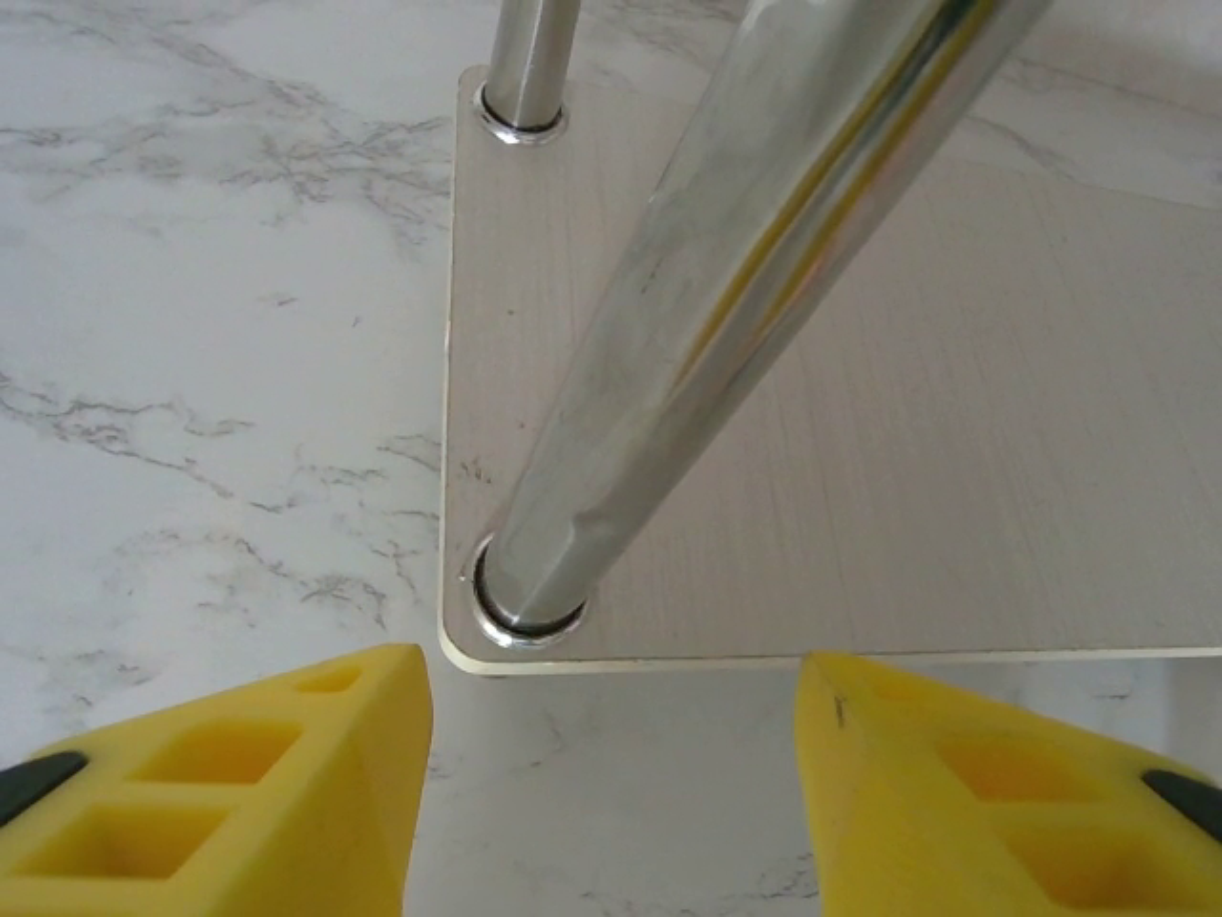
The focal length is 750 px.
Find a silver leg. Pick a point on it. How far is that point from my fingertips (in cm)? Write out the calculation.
Where the fingertips would meet: pixel (616, 688), depth: about 9.5 cm
Silver leg: pixel (520, 96), depth: about 23.2 cm
Forward = object depth - fingertip depth = 23.2 - 9.5 = 13.7 cm
Right of the fingertips: about -2.8 cm
Down from the fingertips: about -14.2 cm
Total distance = sqrt(forward^2 + right^2 + down^2) = sqrt(13.7^2 + (-2.8)^2 + (-14.2)^2) = 19.9 cm
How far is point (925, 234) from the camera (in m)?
0.278
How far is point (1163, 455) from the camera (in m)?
0.261
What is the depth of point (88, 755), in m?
0.065
